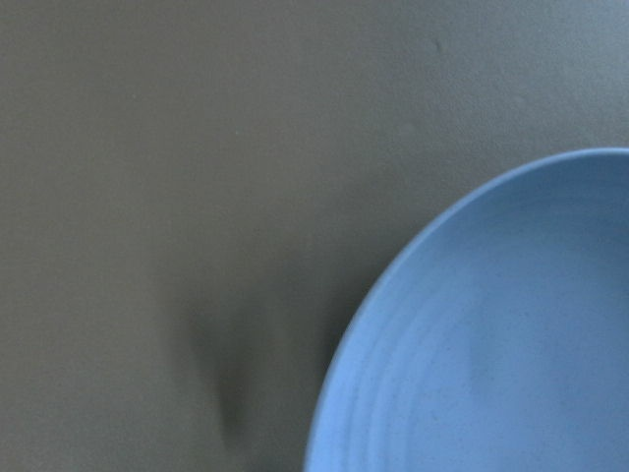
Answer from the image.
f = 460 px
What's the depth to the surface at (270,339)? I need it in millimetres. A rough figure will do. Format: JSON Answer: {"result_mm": 167}
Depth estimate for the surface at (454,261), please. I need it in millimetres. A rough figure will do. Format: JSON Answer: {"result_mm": 171}
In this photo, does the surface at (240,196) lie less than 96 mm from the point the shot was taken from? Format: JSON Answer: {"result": false}
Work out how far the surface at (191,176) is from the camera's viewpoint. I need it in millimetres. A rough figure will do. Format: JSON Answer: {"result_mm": 159}
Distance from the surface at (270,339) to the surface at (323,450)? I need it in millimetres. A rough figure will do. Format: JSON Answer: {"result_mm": 41}
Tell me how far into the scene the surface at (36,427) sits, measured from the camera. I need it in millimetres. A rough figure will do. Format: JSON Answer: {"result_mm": 152}
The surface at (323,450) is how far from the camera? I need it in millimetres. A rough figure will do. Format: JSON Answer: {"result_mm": 150}
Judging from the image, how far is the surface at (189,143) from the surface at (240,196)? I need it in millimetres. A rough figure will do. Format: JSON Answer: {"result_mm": 25}
